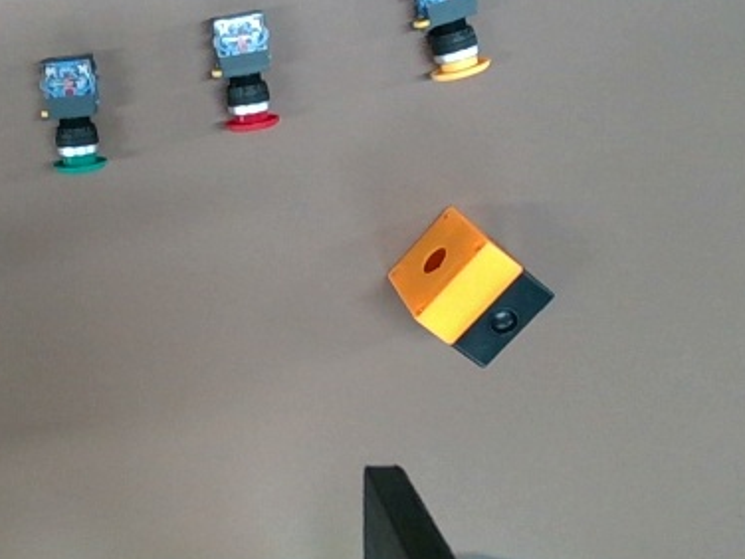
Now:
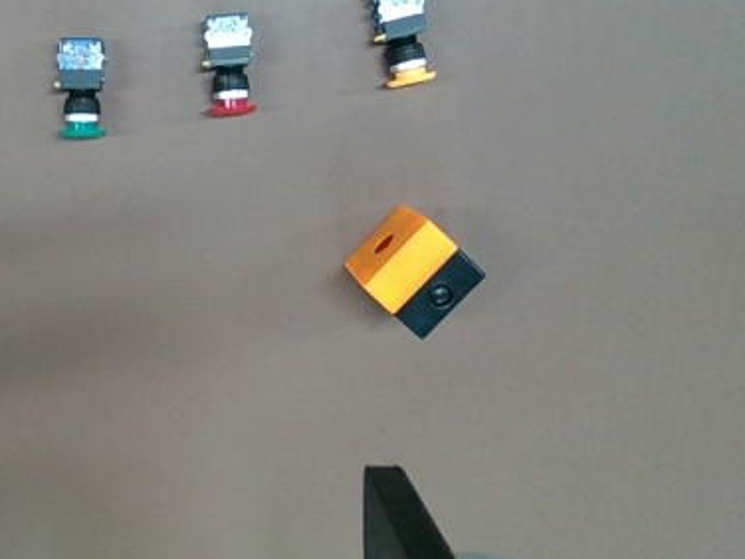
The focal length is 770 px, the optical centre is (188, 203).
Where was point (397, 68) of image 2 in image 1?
[443, 59]
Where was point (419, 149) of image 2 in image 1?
[469, 144]
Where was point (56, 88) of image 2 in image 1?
[43, 117]
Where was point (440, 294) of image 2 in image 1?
[502, 318]
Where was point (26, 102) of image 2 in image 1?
[10, 131]
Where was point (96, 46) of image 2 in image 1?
[85, 66]
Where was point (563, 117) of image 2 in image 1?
[638, 93]
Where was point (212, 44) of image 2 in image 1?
[223, 52]
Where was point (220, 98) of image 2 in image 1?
[236, 113]
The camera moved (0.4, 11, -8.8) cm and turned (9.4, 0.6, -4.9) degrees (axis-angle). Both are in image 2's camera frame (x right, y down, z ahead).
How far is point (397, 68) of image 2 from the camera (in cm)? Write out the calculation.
Same point in image 1: (443, 59)
Lens distortion: small
With the camera's turn undone = (443, 59) rotated by (-9.4, -0.6, 4.9) degrees = (436, 209)
Parallax in y = 209 - 68 = 141 px
Pixels from centre = 209 - 203 = 6 px
Depth = (focal length * move down - pixels from centre * move ahead) / parallax = (770 * 11 - 6 * (-8.8)) / 141 = (8470 - (-52.8)) / 141 = 8522.8 / 141 = 60.4 cm
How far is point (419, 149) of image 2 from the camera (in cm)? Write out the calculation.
Same point in image 1: (469, 144)
Lens distortion: small
With the camera's turn undone = (469, 144) rotated by (-9.4, -0.6, 4.9) degrees = (459, 294)
Parallax in y = 294 - 149 = 145 px
Pixels from centre = 294 - 203 = 91 px
Depth = (focal length * move down - pixels from centre * move ahead) / parallax = (770 * 11 - 91 * (-8.8)) / 145 = (8470 - (-800.8)) / 145 = 9270.8 / 145 = 63.9 cm
